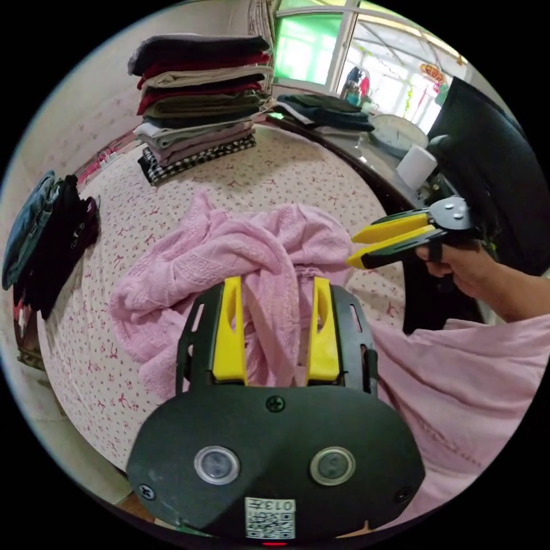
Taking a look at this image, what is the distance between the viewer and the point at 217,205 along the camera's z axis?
0.297 meters

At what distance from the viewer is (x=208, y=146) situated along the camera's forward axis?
38.0 cm

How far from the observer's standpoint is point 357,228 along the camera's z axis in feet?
1.050

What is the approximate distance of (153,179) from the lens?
0.306 metres

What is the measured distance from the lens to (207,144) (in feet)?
1.223
